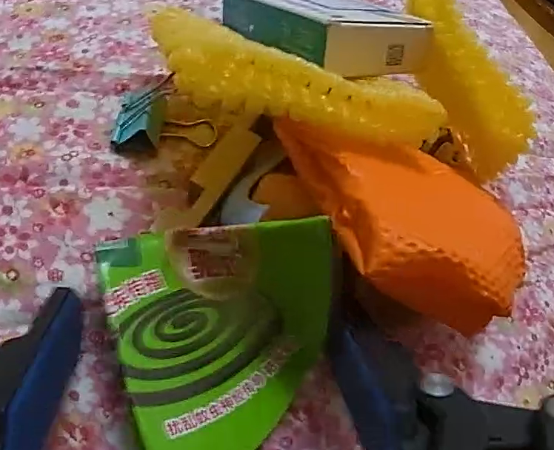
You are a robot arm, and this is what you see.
(1) does the camera sit more than 80 mm from the spot at pixel (329, 435)
(yes/no)
Solution: yes
(2) Is the spot at pixel (404, 1) or is the spot at pixel (45, 236) the farther one from the camera?
Solution: the spot at pixel (404, 1)
(3) Okay, how far behind the spot at pixel (473, 216) does the spot at pixel (532, 360) sit? (in mm)
Solution: roughly 34 mm
(4) What distance separates the spot at pixel (45, 236) from the spot at pixel (404, 1)? (in mm)
Solution: roughly 266 mm
